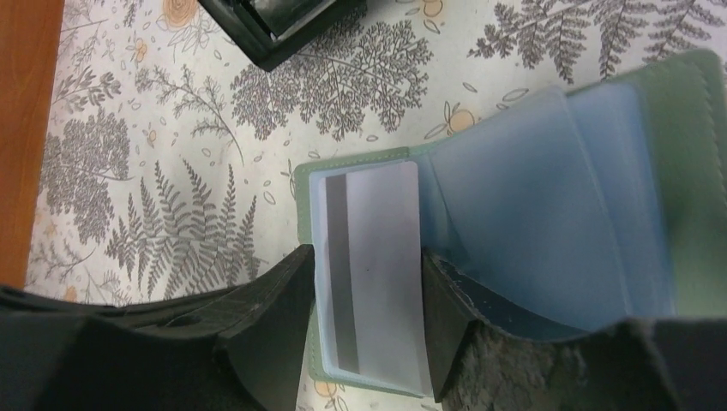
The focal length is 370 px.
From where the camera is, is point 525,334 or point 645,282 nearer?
point 525,334

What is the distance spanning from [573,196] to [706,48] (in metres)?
0.059

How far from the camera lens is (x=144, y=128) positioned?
25.6cm

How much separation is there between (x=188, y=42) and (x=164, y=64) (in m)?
0.026

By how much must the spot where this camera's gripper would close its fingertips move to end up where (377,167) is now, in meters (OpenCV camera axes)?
(0.005, -0.036, 0.002)

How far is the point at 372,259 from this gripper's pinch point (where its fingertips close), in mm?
5

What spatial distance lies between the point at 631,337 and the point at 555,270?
102mm

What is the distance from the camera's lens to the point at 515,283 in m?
0.133

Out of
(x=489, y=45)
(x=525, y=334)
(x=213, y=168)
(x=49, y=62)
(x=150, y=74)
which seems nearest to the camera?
(x=525, y=334)

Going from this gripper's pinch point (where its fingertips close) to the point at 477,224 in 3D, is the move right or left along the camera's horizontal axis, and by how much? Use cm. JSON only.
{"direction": "right", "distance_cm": 4.2}

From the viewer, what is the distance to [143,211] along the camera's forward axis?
9.96 inches

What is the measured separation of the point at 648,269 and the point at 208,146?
0.722 ft

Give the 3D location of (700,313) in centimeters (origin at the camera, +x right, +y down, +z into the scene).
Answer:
(10.0, 3.1, 11.0)

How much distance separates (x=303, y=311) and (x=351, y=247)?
3.9cm

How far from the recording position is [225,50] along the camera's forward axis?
0.718 feet

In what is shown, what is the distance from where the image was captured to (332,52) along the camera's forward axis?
0.595ft

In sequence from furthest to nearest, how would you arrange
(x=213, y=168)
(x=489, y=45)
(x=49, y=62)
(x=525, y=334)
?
1. (x=49, y=62)
2. (x=213, y=168)
3. (x=489, y=45)
4. (x=525, y=334)

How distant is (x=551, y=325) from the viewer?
0.072 m

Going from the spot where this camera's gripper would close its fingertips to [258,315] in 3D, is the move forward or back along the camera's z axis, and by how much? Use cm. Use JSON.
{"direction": "back", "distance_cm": 7.0}

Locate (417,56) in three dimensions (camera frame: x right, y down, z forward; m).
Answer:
(0.022, -0.066, 0.160)

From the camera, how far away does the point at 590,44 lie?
12.8 centimetres

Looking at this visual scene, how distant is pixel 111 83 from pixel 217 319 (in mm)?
287

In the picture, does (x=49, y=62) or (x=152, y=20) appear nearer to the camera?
(x=152, y=20)

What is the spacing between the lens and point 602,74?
0.415ft

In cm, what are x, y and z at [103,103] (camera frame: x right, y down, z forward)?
(-20.5, -8.3, 28.5)

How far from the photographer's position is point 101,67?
0.288 metres

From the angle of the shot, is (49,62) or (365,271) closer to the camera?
(365,271)
